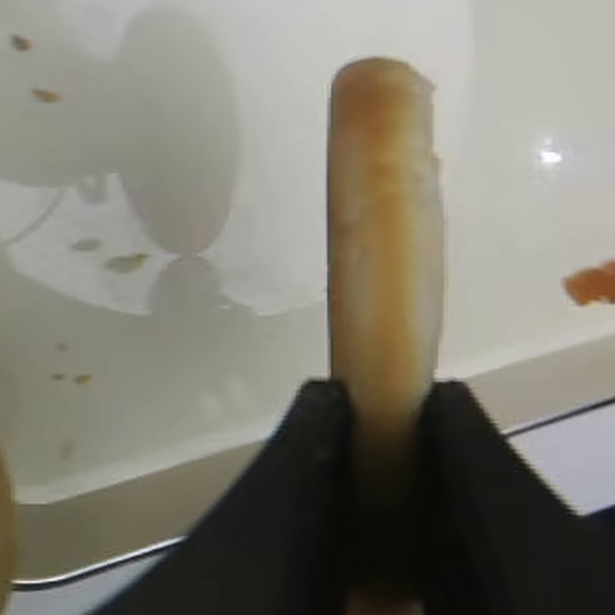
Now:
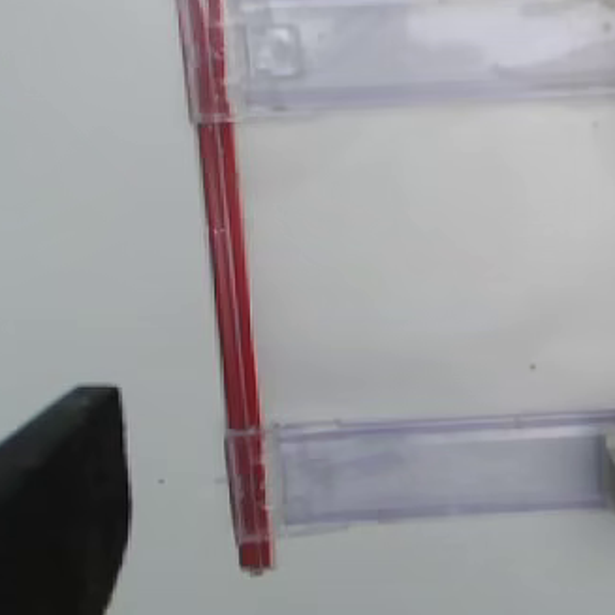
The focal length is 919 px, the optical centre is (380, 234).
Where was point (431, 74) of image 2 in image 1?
out of view
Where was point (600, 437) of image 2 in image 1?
out of view
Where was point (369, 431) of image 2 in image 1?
out of view
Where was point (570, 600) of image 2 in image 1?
out of view
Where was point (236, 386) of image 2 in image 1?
out of view
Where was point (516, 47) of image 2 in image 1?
out of view
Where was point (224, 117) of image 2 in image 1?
out of view
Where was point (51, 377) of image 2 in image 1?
out of view
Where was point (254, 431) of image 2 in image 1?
out of view
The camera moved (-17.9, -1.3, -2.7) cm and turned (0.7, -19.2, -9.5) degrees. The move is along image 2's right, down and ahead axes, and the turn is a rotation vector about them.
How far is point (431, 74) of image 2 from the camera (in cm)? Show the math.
In image 1: out of view, so can't triangulate
Depth by eye ≈ 26.5 cm
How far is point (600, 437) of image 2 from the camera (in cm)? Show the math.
In image 1: out of view, so can't triangulate
Depth by eye ≈ 29.8 cm
